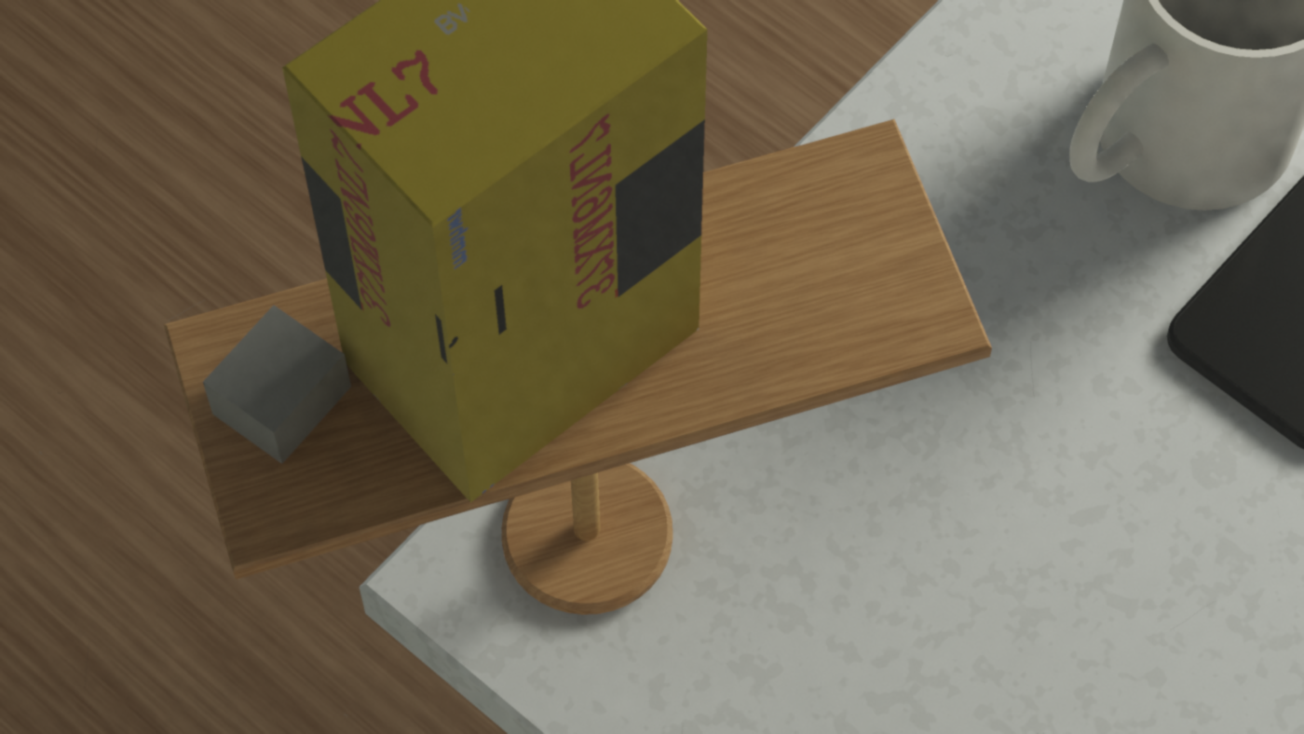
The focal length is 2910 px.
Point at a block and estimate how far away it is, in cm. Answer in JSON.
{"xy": [278, 384], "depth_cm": 89.0}
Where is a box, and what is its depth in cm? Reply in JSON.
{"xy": [505, 210], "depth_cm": 76.5}
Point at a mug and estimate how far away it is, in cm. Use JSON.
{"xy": [1197, 101], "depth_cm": 106.3}
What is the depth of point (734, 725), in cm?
103.4
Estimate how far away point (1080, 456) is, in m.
1.081
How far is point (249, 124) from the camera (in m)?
2.135
